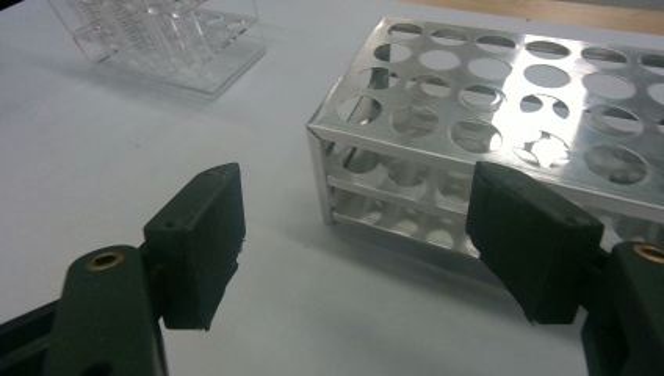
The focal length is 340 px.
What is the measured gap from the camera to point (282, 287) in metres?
0.174

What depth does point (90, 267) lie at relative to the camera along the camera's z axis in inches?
2.57

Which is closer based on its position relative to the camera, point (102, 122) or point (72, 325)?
point (72, 325)

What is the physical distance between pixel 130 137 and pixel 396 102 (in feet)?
0.702

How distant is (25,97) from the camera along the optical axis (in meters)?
0.303

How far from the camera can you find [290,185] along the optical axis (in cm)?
21.6

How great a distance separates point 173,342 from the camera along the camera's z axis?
16.0cm

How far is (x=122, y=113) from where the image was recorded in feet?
0.914

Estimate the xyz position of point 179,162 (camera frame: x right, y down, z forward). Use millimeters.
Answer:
(-106, -18, 237)

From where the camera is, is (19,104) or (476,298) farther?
(19,104)

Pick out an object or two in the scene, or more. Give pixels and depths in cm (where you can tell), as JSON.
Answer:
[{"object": "clear rack", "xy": [165, 39]}, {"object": "metal rack", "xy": [501, 118], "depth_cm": 13.3}]

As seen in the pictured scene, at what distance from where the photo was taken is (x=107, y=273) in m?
0.063

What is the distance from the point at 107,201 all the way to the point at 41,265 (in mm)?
49

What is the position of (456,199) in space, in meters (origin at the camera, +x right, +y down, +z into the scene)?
(0.055, 0.005, 0.149)

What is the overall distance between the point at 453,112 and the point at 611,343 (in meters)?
0.096

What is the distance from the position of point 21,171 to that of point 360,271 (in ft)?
0.828

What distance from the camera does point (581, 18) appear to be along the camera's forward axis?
36.2cm

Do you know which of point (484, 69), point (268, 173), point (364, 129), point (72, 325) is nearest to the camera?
point (72, 325)
